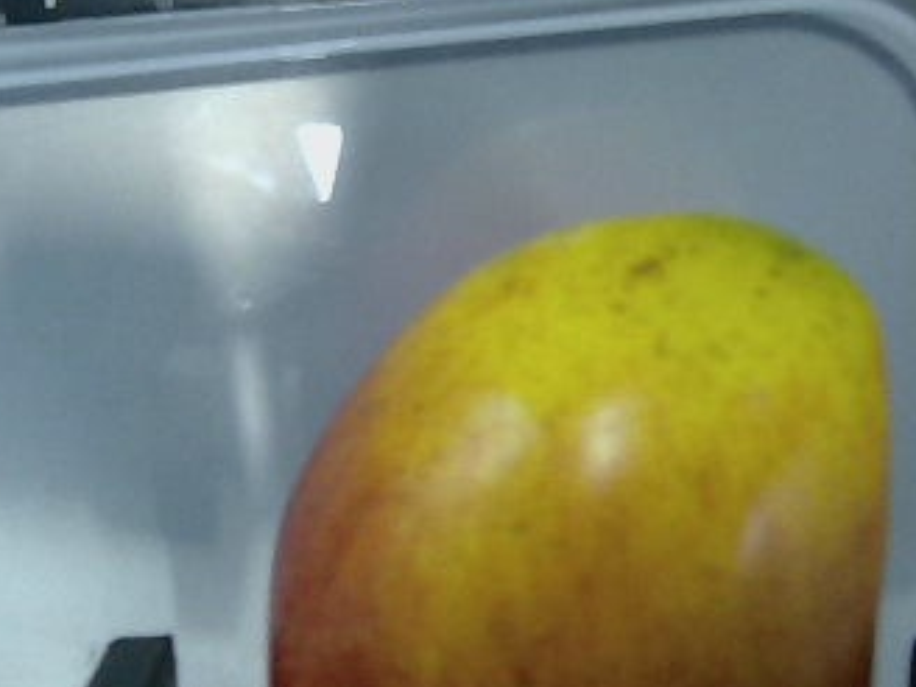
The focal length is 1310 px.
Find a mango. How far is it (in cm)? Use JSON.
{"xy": [599, 568], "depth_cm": 12.3}
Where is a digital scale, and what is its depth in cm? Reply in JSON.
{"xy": [43, 431], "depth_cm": 18.5}
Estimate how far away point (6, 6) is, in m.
0.168
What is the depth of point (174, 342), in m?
0.182
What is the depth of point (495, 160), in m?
0.175
